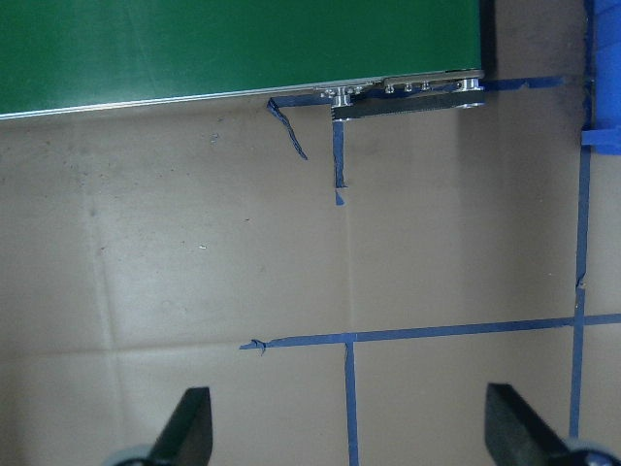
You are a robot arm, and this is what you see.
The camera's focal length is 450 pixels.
(1) Gripper needs to face the blue bin at (x=604, y=136). What's the shift across and up/down?
Solution: right 242 millimetres and up 116 millimetres
(2) How far in front of the tool tip does the blue bin at (x=604, y=136) sit along the gripper's pointing direction, ignoring sideways offset?
Solution: 247 millimetres
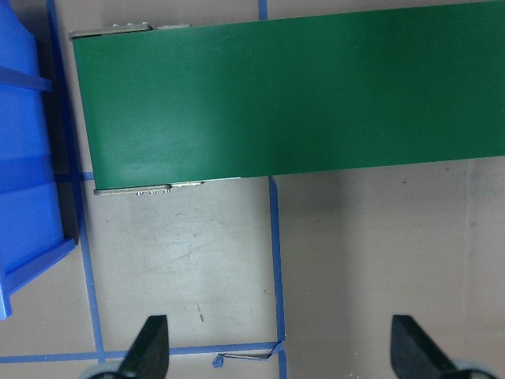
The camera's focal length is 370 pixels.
(3) How far in front of the tool tip does the blue bin at (x=32, y=242) sit along the gripper's pointing direction, ignoring sideways offset?
Solution: 222 millimetres
